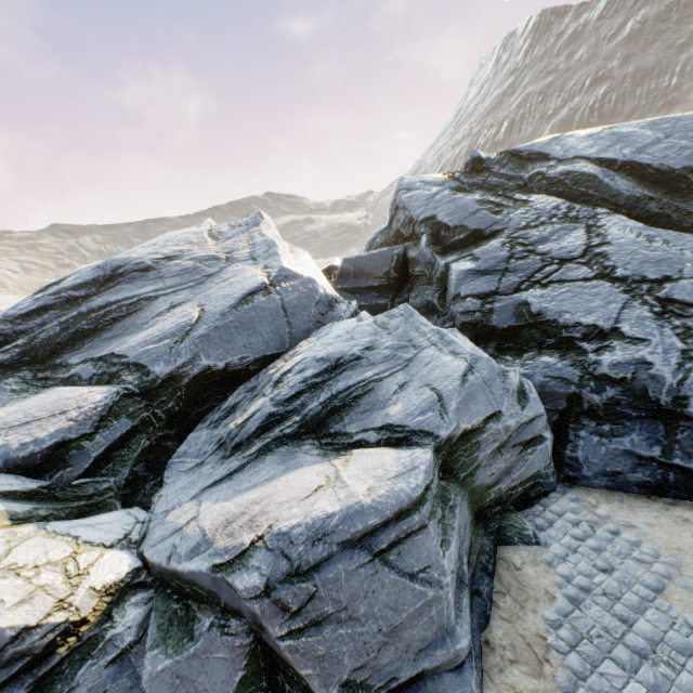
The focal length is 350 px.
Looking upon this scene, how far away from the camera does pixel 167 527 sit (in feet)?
17.5

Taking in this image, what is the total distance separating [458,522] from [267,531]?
8.43ft

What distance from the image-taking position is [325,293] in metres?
10.3

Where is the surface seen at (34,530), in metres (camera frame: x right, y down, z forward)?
(-4.61, 2.71, 5.11)

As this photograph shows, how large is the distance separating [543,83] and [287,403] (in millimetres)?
94636

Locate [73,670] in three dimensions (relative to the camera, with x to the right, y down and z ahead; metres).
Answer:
(-3.31, 3.93, 4.20)

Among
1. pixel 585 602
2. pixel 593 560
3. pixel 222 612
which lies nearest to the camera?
pixel 222 612

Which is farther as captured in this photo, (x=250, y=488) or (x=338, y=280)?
(x=338, y=280)

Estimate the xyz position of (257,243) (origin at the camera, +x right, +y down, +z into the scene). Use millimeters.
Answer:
(-3209, -3714, 12445)

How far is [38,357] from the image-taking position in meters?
10.4

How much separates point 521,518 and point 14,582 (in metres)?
7.32

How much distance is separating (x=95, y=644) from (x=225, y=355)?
5158 mm

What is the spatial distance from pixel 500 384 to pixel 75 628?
6.81m

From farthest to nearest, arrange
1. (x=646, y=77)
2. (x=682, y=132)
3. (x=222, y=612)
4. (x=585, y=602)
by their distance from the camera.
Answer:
(x=646, y=77) → (x=682, y=132) → (x=585, y=602) → (x=222, y=612)

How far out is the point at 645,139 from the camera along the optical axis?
9812mm

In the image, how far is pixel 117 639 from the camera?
4438 millimetres

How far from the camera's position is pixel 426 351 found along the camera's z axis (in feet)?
21.7

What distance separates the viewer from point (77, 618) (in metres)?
4.31

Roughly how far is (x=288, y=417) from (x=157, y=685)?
3719mm

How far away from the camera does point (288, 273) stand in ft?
32.6

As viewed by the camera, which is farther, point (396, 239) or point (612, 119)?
point (612, 119)

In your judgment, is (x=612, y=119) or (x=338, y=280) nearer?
(x=338, y=280)

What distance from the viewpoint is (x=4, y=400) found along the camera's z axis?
28.0ft
